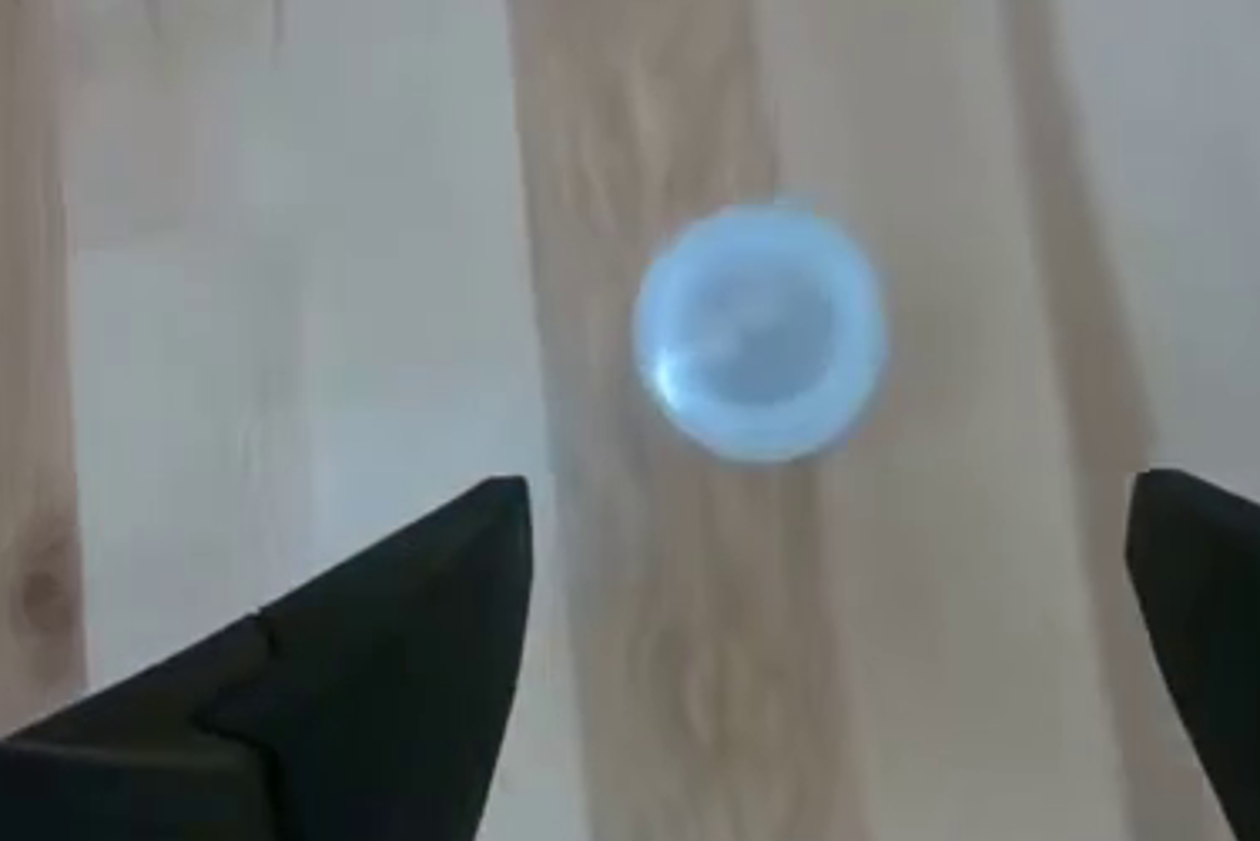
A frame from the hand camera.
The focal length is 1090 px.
[request] To grasp the pale-capped bottle, what opening width is needed (m)? Just the number.
[reply] 0.030
